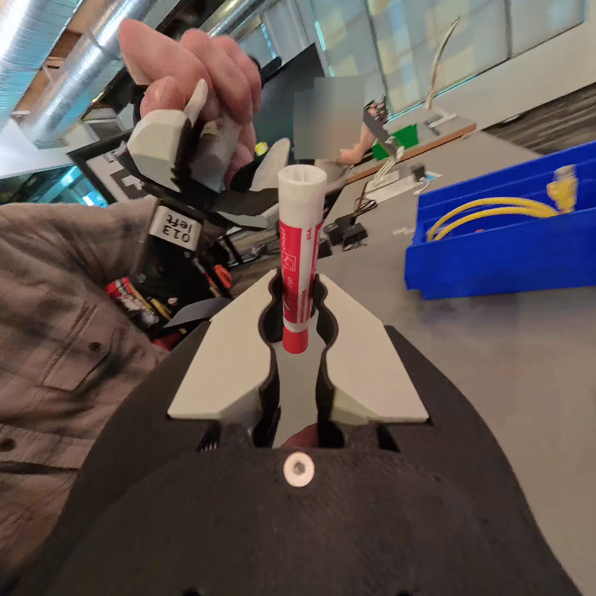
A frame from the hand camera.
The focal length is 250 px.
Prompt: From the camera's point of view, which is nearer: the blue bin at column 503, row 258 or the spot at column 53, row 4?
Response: the blue bin at column 503, row 258

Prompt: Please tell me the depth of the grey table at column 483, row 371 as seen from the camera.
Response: 262 millimetres

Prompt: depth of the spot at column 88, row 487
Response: 50 millimetres

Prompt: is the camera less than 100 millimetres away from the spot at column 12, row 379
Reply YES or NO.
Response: NO

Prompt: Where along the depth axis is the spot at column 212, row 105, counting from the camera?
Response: 165 millimetres

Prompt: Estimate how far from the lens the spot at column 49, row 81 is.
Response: 3294 millimetres

